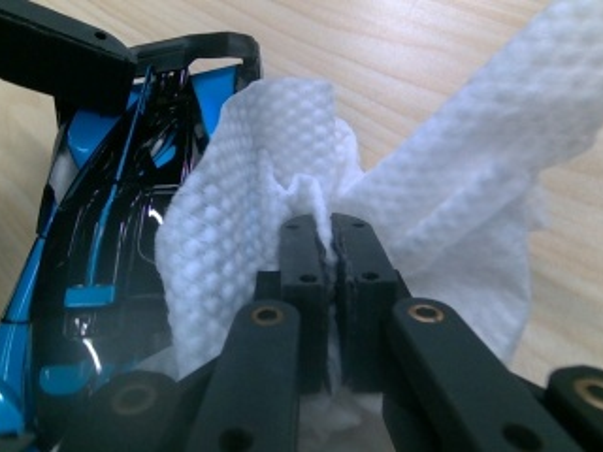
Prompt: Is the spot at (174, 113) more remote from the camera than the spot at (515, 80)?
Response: yes

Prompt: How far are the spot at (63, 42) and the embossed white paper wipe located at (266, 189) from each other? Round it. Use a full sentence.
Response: Taking depth into account, the spot at (63, 42) and the embossed white paper wipe located at (266, 189) are 6 centimeters apart.

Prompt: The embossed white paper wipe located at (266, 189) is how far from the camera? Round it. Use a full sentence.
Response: The scene depth at the embossed white paper wipe located at (266, 189) is 9 centimeters.

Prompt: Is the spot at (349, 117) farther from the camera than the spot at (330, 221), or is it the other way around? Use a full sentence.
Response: Of the two, the spot at (349, 117) and the spot at (330, 221), the farther is the spot at (349, 117).

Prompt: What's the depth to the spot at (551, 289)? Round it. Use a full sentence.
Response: The spot at (551, 289) sits 10 centimeters from the camera.

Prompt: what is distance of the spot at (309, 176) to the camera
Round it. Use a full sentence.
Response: Relative to the camera, the spot at (309, 176) sits at a depth of 9 centimeters.

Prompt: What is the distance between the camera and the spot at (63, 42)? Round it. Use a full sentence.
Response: The scene depth at the spot at (63, 42) is 10 centimeters.

